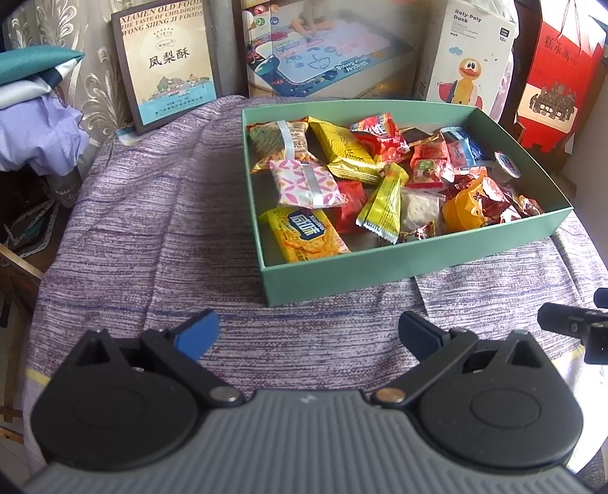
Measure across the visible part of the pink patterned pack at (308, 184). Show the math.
Actual size: about 6.1 cm
Opposite edges: (274, 180), (338, 188)
Apparent size = sqrt((338 - 274)^2 + (188 - 180)^2) = 64 px
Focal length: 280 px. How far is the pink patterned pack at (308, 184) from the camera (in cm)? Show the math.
Depth = focal length * actual size / apparent size = 280 * 6.1 / 64 = 26.7 cm
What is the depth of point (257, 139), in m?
0.33
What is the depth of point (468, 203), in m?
0.23
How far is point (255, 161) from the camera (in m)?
0.32
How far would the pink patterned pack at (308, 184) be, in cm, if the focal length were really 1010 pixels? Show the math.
Depth = focal length * actual size / apparent size = 1010 * 6.1 / 64 = 96.3 cm
